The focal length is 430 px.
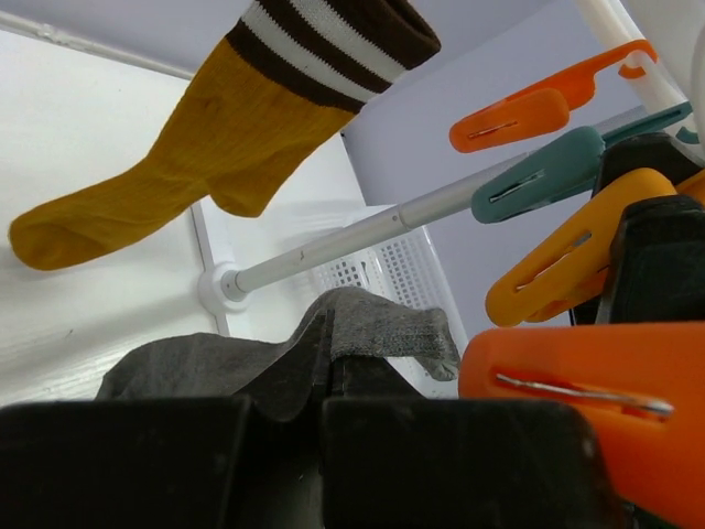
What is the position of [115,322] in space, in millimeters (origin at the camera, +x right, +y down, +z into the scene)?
(-216, 46, 384)

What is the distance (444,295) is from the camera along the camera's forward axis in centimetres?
76.2

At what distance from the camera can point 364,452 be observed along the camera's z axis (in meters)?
0.032

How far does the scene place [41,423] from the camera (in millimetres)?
34

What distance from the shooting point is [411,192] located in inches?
33.53

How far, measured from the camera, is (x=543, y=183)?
11.7 cm

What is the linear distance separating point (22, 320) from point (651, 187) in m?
0.402

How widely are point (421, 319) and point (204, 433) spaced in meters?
0.086

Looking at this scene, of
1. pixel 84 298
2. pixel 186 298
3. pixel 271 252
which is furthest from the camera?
pixel 271 252

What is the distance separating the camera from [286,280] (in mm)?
589

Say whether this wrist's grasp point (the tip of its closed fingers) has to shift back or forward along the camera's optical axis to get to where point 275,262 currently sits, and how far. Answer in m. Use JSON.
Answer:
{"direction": "forward", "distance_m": 0.283}

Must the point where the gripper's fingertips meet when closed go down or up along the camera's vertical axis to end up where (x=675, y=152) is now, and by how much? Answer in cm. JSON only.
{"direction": "up", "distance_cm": 4.3}

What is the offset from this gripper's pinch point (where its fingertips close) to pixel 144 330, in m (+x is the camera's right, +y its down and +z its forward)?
(-0.193, 0.040, 0.255)

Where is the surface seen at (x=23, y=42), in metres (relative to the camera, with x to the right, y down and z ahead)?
(-0.307, -0.211, 0.395)

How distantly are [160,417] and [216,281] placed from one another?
46.0 cm

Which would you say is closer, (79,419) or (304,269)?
(79,419)

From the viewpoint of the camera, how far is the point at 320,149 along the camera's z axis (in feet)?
2.515

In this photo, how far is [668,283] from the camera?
0.095 meters

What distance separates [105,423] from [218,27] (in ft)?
1.921

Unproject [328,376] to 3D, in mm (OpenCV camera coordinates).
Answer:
(-6, 22, 90)

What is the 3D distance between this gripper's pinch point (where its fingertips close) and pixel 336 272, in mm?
450

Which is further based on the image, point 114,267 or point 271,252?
point 271,252

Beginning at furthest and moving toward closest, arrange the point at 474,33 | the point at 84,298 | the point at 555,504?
the point at 474,33 > the point at 84,298 > the point at 555,504

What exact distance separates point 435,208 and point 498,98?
523 mm

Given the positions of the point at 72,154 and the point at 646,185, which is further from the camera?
the point at 72,154

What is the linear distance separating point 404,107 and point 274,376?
828 mm

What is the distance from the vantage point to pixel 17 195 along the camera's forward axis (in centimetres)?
35.2
